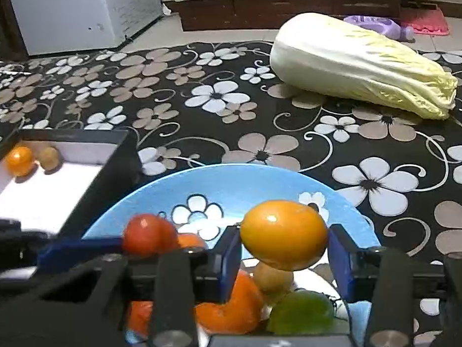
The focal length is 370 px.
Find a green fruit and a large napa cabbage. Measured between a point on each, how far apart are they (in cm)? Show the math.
Green fruit: pixel (301, 313), depth ≈ 18.2 cm
Large napa cabbage: pixel (361, 64), depth ≈ 35.4 cm
Offset across the image ≈ 18.1 cm
Depth offset = 35.4 − 18.2 = 17.2 cm
Straight-line distance = √(offset across the image² + depth offset²) = √(18.1² + 17.2²) = 25.0 cm
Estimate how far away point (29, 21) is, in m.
1.794
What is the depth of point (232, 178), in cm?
27.4
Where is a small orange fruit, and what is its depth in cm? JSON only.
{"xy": [20, 160], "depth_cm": 32.1}
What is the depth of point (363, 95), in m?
0.372
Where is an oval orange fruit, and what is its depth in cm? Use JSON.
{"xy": [284, 234], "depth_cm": 13.0}
